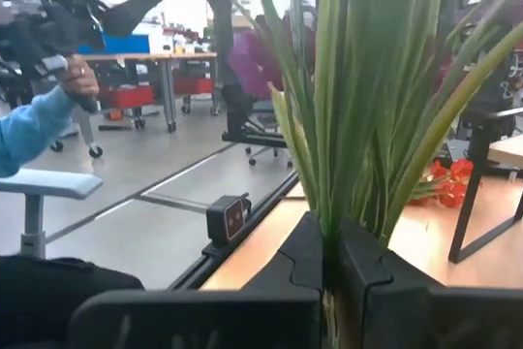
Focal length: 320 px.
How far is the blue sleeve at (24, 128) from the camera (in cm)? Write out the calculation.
Actual size ≈ 9.9 cm
Edges: (15, 108), (37, 155)
Size in pixels = √((37 - 15)² + (155 - 108)²) = 52 px
Distance = focal length × actual size / size in pixels = 320 × 9.9 / 52 = 60.9 cm
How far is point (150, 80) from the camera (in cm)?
378.9
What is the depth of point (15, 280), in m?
0.653
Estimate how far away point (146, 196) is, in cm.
230.1
